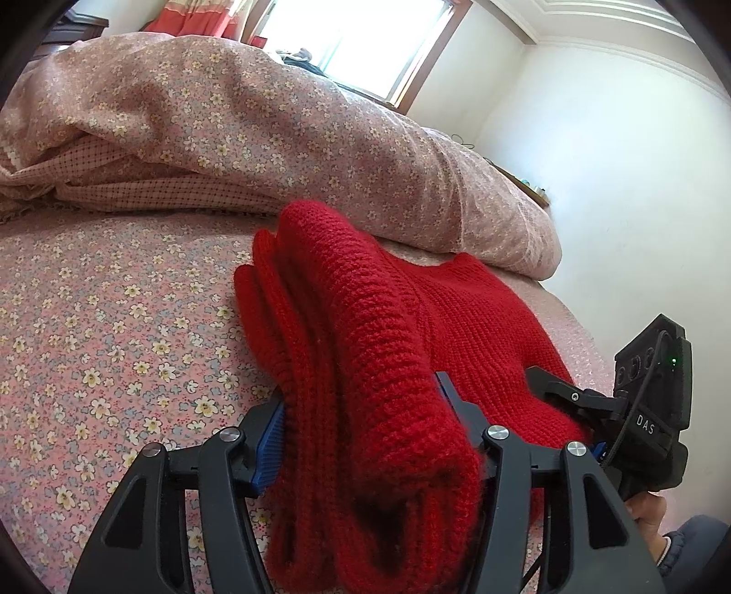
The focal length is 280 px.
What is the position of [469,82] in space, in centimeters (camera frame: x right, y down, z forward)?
(97.1, -210.3, 187.1)

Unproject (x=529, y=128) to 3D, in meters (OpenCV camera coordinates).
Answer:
(1.365, -1.485, 1.693)

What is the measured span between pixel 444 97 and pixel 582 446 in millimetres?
2811

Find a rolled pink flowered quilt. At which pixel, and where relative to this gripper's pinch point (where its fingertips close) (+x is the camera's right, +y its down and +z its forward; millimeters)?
[229, 114], offset (-120, -203, 52)

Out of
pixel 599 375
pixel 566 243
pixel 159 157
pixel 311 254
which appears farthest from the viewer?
pixel 566 243

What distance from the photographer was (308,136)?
224mm

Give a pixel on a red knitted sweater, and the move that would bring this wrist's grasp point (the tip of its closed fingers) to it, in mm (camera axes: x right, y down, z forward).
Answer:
[366, 329], offset (0, -28, -43)

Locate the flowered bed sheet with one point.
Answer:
[92,343]

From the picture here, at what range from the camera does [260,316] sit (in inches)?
4.94

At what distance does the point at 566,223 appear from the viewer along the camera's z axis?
146.3cm

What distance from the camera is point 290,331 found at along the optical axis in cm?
10.6

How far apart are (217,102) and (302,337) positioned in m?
0.226

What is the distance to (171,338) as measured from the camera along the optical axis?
0.442 ft

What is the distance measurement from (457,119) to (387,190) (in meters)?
2.584

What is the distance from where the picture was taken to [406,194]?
1.039 ft

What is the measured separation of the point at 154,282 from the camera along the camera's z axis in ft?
0.504

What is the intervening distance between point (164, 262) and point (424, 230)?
310 mm

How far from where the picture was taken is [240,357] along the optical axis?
5.94 inches

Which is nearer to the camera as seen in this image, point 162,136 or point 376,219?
point 162,136

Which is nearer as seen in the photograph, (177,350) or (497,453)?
(497,453)
